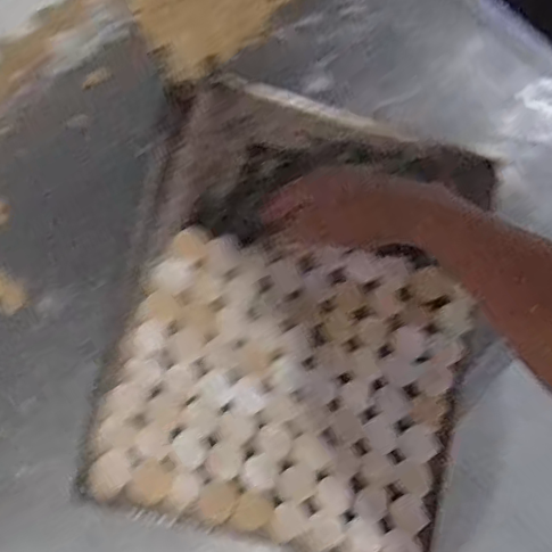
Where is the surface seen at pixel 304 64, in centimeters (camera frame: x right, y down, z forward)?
(2.5, -22.3, 80.0)

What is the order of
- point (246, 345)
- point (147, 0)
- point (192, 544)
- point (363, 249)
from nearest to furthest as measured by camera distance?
point (192, 544) → point (246, 345) → point (363, 249) → point (147, 0)

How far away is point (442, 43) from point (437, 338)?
14.75 inches

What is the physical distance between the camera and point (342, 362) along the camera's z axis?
0.610 m

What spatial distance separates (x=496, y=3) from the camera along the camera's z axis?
0.875 meters

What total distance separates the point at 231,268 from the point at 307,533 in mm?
257

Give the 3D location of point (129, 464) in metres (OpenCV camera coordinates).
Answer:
(-0.131, 0.168, 0.545)

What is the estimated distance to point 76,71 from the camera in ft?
2.392

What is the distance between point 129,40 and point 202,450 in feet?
1.479

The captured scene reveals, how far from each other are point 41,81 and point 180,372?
36.0cm

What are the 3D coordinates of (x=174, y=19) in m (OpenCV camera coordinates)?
(-0.114, -0.262, 0.758)

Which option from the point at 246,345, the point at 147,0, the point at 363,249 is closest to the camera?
the point at 246,345

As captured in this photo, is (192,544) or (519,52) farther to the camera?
(519,52)

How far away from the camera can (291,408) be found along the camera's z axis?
58.0cm

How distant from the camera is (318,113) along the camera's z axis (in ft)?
2.469

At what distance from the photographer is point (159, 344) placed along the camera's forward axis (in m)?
0.585

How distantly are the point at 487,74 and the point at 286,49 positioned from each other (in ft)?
0.754

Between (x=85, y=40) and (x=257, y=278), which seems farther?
(x=85, y=40)

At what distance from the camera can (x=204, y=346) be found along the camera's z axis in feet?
1.925

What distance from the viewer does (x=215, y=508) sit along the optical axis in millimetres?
540

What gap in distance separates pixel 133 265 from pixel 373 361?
9.59 inches

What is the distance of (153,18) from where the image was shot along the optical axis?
2.497 feet

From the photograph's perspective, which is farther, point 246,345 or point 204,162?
point 204,162
